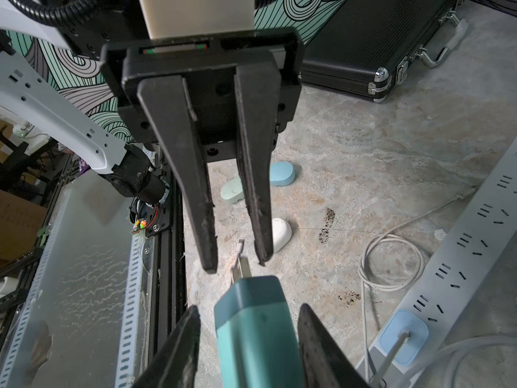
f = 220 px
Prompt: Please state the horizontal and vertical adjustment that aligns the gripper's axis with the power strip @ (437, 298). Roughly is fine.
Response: Go 0.21 metres right and 0.11 metres down.

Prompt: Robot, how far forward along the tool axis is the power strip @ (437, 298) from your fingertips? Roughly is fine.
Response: The power strip @ (437, 298) is 0.10 metres ahead.

